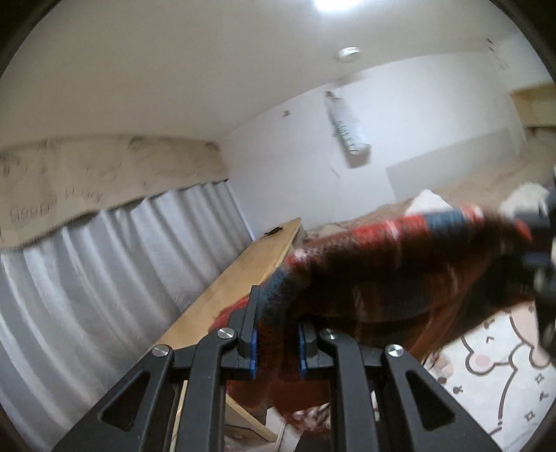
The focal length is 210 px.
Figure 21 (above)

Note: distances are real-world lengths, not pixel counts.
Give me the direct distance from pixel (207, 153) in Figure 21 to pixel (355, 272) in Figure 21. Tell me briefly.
116.0 cm or so.
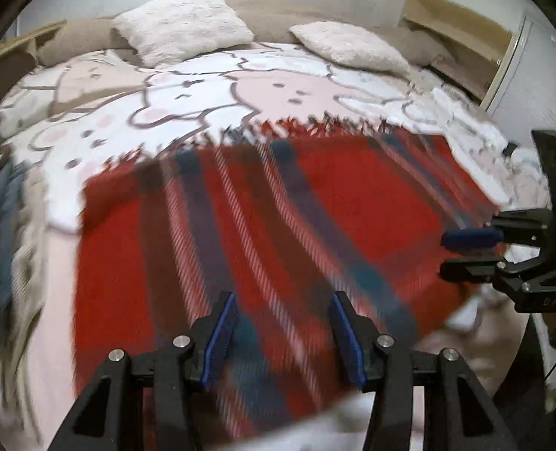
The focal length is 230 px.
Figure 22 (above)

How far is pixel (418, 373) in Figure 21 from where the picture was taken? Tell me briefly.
Maybe 4.8 cm.
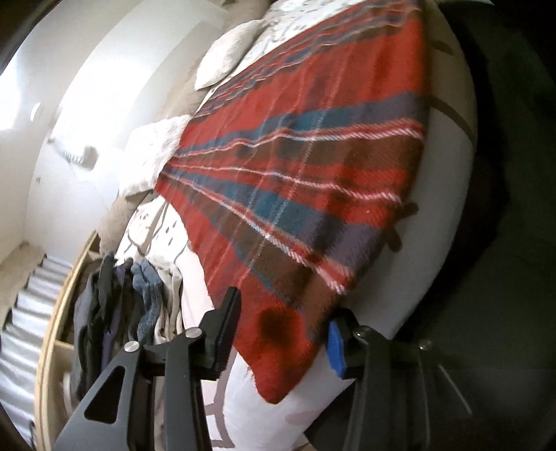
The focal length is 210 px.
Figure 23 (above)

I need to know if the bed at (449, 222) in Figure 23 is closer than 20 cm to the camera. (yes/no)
Yes.
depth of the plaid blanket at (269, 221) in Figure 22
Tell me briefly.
16.2 cm or so.
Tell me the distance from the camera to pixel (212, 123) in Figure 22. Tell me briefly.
Roughly 28.5 cm from the viewpoint.
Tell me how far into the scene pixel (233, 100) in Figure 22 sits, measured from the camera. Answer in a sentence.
The depth is 33.3 cm.
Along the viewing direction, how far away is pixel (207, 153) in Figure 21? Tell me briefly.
About 105.7 cm.
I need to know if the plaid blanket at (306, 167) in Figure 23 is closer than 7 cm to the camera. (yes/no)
No.
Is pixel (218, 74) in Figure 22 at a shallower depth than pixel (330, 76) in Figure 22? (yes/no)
Yes.
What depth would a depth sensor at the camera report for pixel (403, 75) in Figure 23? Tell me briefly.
9.5 cm.
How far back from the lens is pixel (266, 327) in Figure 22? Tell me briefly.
12.0 cm, roughly.
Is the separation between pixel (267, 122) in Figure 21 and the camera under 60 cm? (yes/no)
No.
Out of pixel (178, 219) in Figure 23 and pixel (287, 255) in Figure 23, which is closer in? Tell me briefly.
Looks like pixel (287, 255) in Figure 23.
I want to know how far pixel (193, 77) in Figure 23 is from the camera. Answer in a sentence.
The depth is 87.7 cm.
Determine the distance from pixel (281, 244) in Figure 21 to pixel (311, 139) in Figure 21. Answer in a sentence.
That's roughly 61.2 cm.
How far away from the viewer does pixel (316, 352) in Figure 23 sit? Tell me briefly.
Around 9.5 cm.
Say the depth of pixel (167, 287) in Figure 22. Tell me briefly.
Maybe 12.6 cm.
